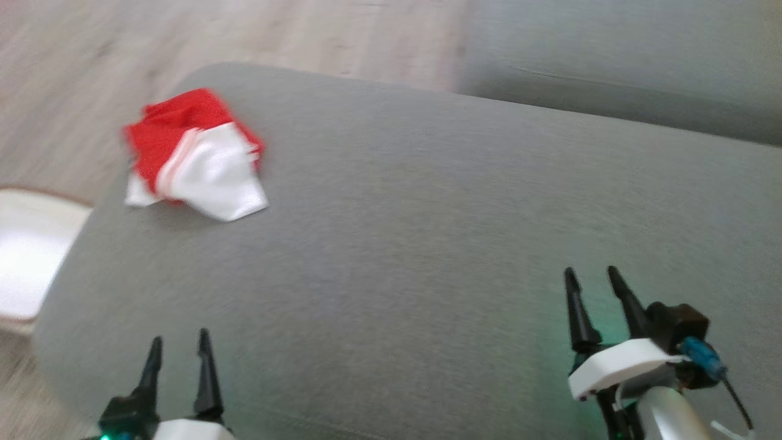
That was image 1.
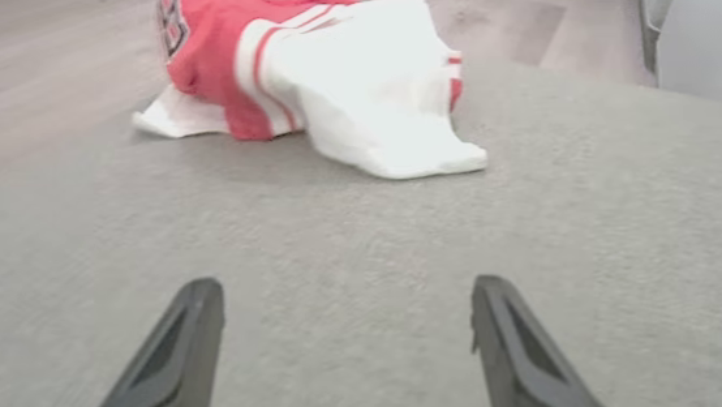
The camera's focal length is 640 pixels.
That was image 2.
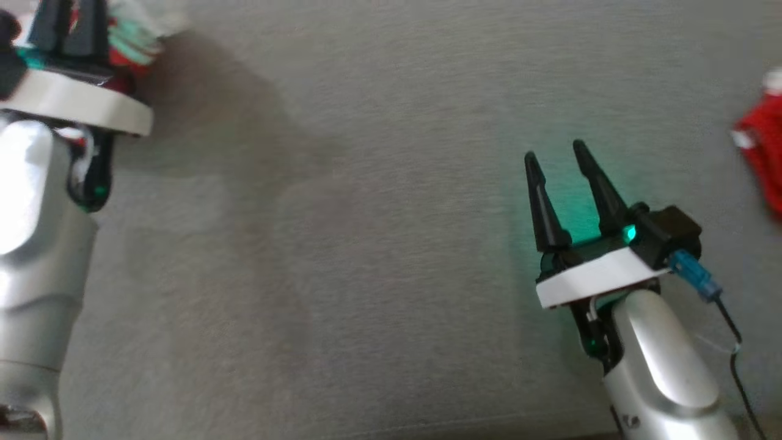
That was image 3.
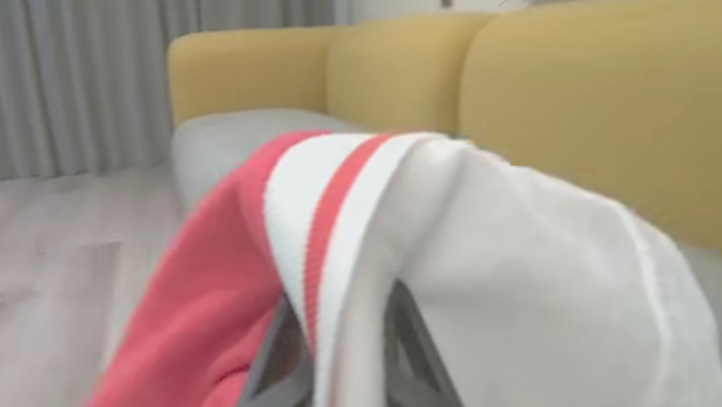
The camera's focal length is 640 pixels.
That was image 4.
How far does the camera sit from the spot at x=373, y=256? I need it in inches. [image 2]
Around 9.8 inches.
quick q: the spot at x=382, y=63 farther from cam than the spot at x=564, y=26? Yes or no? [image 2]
No
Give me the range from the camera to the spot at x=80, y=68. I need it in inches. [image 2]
I'd estimate 53.8 inches.
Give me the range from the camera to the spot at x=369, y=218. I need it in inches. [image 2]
Roughly 10.6 inches.
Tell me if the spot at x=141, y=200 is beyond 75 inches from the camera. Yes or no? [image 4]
Yes
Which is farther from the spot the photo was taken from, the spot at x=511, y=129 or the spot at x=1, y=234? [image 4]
The spot at x=1, y=234 lies farther out.
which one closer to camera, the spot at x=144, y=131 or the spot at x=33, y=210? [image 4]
The spot at x=33, y=210, it seems.
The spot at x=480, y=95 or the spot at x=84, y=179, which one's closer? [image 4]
The spot at x=480, y=95 is in front.
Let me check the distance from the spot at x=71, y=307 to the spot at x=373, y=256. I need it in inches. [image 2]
Just about 4.4 inches.
